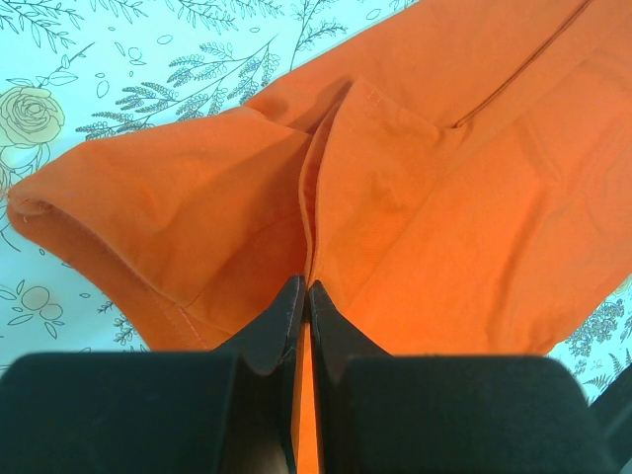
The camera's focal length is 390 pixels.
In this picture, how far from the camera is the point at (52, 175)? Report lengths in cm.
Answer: Around 16.1 cm.
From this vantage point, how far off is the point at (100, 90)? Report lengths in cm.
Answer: The depth is 18.5 cm.
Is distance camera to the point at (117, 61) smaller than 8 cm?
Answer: No
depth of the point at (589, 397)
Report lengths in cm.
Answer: 39.0 cm or so.
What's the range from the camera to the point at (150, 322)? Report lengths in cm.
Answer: About 20.9 cm from the camera.
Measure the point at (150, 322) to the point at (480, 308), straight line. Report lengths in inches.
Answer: 9.4 in or so.
